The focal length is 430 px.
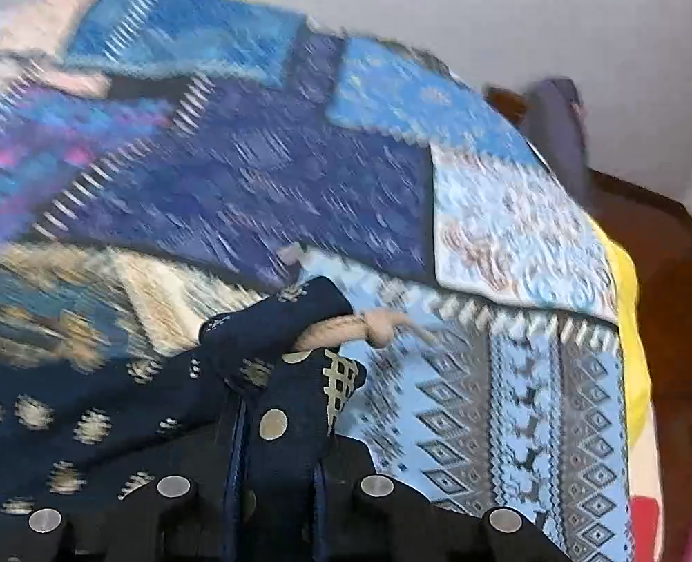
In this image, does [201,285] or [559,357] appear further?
[559,357]

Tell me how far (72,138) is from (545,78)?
1373 mm

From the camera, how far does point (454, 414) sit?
0.568 feet

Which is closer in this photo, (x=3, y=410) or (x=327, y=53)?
(x=3, y=410)

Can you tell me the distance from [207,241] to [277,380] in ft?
0.320

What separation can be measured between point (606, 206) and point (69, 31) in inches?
66.67

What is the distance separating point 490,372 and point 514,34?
127.8cm

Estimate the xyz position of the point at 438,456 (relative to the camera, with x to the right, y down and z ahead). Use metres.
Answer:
(0.039, 0.069, 0.156)

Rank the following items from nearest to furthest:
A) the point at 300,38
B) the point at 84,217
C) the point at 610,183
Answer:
the point at 84,217 → the point at 300,38 → the point at 610,183

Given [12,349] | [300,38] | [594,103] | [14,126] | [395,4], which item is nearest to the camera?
[12,349]

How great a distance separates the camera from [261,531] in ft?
0.264

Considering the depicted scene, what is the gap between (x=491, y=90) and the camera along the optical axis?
2.018ft

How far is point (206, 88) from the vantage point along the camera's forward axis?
0.346 meters

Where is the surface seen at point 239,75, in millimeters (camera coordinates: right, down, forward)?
(-93, -195, 357)

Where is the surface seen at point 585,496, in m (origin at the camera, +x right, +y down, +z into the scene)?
(0.118, 0.098, 0.157)

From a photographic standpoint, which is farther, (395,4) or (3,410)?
(395,4)

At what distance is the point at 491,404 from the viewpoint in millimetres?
181

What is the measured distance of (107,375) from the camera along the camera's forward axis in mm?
115

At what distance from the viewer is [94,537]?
55mm

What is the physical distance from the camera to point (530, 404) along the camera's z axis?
184 mm

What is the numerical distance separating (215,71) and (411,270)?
0.925 feet

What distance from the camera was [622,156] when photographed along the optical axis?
1391 mm

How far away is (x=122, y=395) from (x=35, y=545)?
0.223 ft
